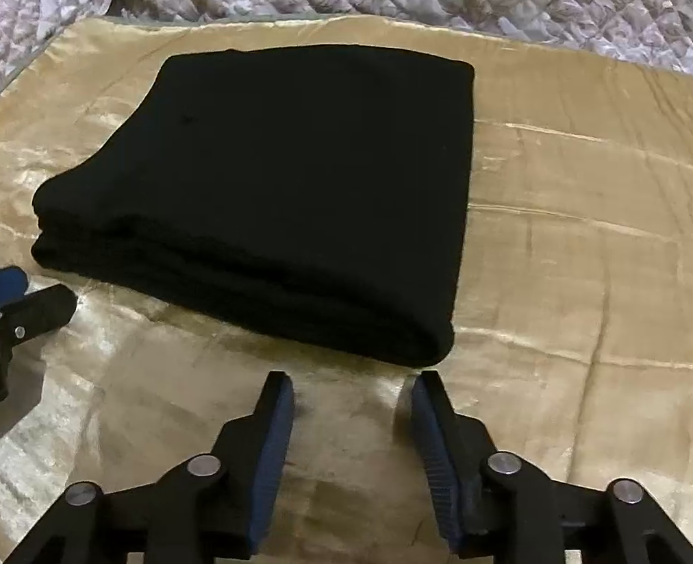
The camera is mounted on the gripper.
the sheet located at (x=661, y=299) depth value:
13.3 centimetres
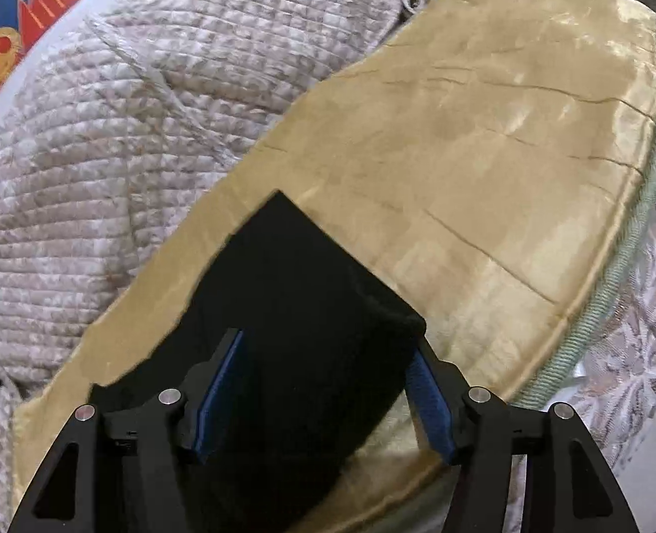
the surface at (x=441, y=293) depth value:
12.5 centimetres
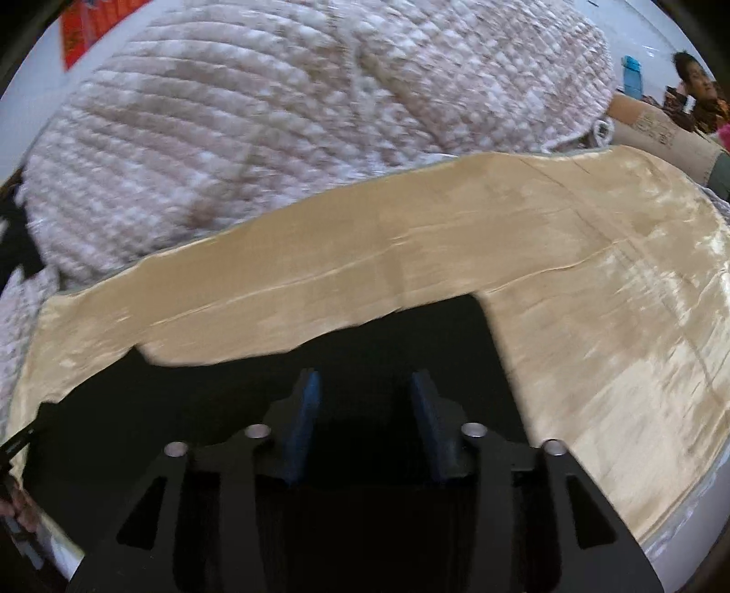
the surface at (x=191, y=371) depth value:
19.6 centimetres
